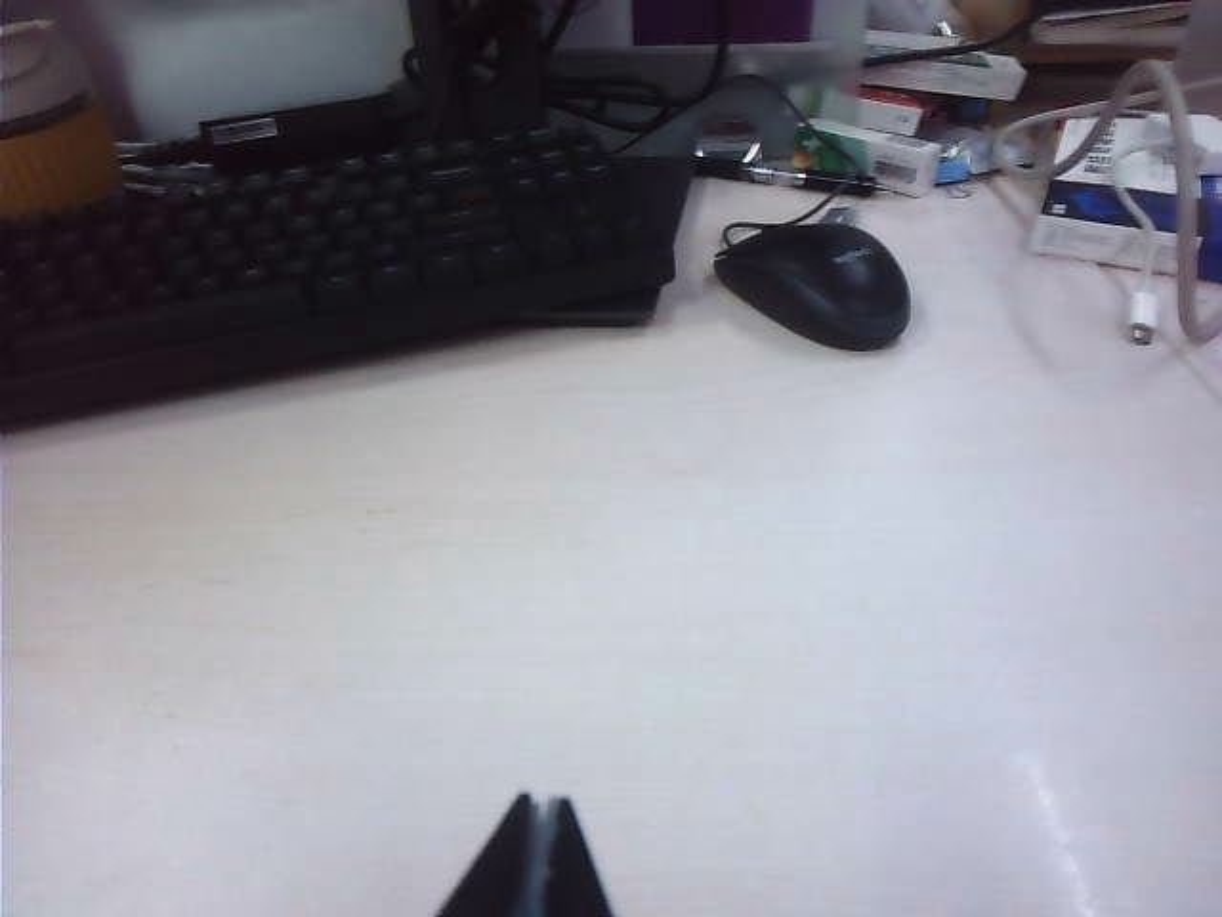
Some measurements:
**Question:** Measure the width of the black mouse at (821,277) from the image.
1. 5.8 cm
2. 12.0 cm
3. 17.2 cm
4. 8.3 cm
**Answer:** 1. 5.8 cm

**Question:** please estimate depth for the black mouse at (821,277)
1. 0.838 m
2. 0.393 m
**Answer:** 2. 0.393 m

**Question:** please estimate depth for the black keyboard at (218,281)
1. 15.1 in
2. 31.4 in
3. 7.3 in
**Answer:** 1. 15.1 in

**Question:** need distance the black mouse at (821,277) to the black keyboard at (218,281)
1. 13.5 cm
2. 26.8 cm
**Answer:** 2. 26.8 cm

